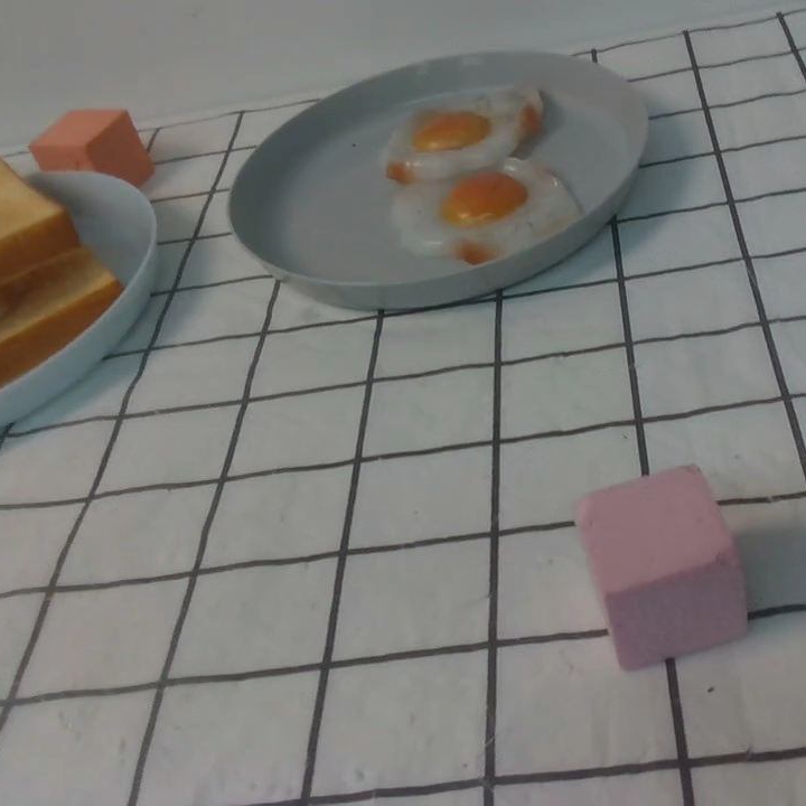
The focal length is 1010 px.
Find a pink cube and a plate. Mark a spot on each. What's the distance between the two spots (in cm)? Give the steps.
Pink cube: at (665, 563), depth ≈ 25.0 cm
Plate: at (312, 191), depth ≈ 47.4 cm
Offset in the image plane ≈ 19.7 cm
Depth offset = 47.4 − 25.0 = 22.4 cm
Straight-line distance = √(offset in the image plane² + depth offset²) = √(19.7² + 22.4²) = 29.8 cm
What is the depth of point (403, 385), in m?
0.37
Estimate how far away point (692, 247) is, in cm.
39.7
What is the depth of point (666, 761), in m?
0.25
